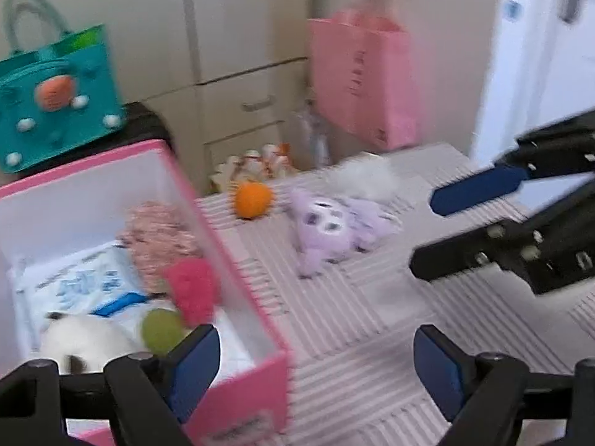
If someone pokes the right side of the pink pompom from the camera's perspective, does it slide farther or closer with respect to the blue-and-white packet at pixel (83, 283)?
closer

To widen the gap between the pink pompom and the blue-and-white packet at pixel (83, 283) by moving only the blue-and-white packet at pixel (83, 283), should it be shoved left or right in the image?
left

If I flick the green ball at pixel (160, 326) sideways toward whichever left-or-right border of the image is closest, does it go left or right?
left

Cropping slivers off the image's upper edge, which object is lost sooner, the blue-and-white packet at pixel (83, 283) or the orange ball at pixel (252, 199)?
the orange ball

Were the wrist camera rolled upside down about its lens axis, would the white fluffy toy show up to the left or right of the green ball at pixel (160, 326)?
left

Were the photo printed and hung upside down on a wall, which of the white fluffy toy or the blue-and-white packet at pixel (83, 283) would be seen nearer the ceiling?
the blue-and-white packet

